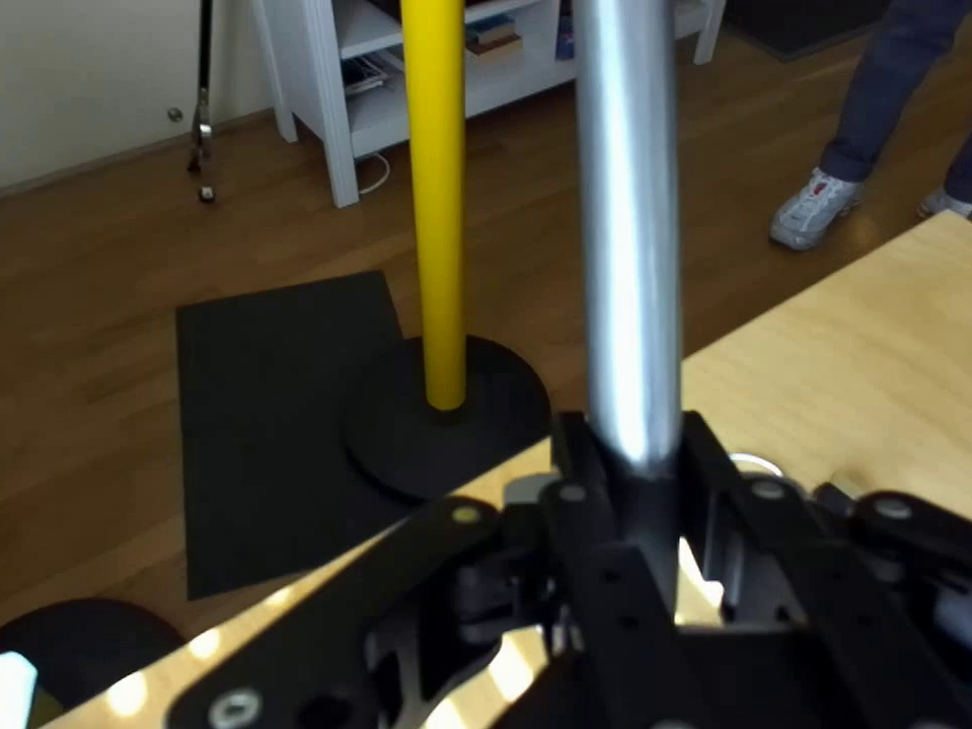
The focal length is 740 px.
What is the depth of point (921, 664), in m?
0.079
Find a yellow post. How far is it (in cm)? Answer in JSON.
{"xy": [438, 203], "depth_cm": 88.2}
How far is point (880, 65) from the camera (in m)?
1.406
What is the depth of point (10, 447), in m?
1.236
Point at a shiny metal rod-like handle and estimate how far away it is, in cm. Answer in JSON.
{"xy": [630, 223], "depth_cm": 13.9}
